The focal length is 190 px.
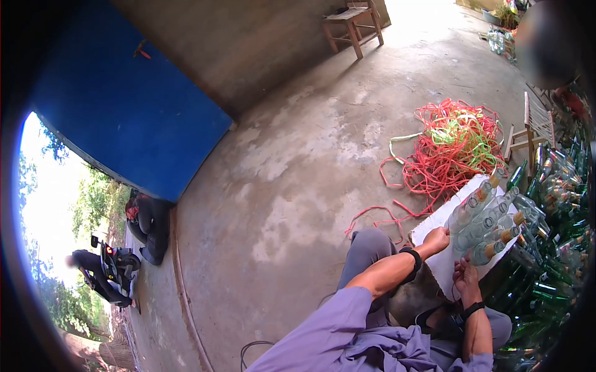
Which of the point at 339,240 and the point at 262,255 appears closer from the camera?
the point at 339,240

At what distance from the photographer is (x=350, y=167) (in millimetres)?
1075

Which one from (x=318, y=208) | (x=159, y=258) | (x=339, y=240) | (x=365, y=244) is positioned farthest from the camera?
(x=159, y=258)

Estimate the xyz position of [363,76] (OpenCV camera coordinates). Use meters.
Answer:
(0.442, -0.923, 1.380)

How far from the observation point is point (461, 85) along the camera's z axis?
95.0 centimetres

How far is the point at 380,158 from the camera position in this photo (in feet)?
3.322

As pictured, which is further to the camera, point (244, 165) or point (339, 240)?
point (244, 165)

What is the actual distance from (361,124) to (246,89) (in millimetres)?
1305

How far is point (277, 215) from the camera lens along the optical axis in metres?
1.137

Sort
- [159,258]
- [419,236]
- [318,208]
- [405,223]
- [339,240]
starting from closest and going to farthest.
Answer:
[419,236], [405,223], [339,240], [318,208], [159,258]

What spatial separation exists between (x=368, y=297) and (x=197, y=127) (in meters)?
1.837

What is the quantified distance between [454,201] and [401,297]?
18.91 inches

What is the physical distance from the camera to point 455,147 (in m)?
0.751

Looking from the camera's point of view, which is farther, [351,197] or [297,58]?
[297,58]

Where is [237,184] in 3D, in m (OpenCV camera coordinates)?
(-0.564, -0.012, 1.407)

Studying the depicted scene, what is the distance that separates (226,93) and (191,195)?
3.659 feet

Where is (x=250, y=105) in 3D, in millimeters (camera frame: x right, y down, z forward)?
(-649, -869, 1860)

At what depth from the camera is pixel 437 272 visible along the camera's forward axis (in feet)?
1.670

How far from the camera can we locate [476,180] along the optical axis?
55.8 cm

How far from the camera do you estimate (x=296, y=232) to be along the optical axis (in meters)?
1.041

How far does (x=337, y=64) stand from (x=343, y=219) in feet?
4.866

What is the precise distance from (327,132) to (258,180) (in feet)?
1.925

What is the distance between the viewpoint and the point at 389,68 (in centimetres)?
130.7
